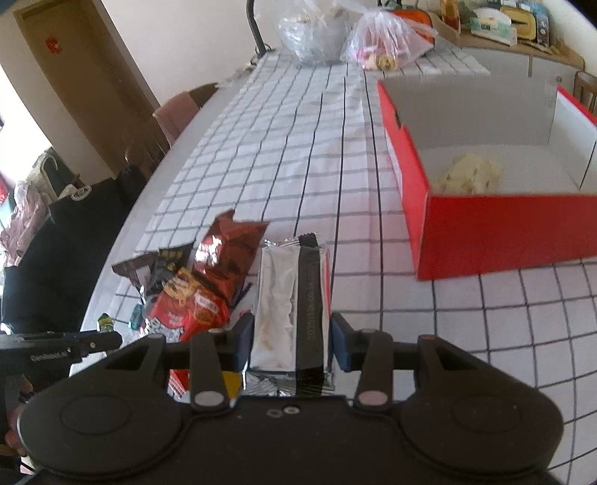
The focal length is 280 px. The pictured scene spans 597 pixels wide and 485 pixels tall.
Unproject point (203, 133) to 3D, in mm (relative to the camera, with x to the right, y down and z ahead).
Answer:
(-208, -279, 577)

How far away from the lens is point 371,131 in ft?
1.267

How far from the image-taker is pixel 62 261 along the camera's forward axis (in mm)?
589

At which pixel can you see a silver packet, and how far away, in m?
(289, 298), 0.143 m

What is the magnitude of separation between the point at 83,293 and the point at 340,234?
0.729 metres

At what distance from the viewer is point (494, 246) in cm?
17.7

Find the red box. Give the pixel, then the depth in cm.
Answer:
(496, 231), 16.2 cm

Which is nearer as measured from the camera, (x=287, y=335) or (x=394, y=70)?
(x=287, y=335)

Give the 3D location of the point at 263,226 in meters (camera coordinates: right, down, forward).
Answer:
(-0.030, -0.028, 0.274)

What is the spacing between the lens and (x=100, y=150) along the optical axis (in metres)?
1.740

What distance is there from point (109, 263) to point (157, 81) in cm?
110.9

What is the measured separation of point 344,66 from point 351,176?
483 mm

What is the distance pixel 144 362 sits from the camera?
0.219ft

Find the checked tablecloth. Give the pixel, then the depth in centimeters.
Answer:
(298,149), 41.1 centimeters

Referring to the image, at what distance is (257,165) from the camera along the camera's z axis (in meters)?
0.416

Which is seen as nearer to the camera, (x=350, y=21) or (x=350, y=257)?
(x=350, y=257)

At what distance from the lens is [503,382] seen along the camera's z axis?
52mm

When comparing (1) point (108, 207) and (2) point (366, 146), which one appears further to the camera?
(1) point (108, 207)

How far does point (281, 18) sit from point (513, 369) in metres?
0.907

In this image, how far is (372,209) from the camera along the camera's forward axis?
29.8cm
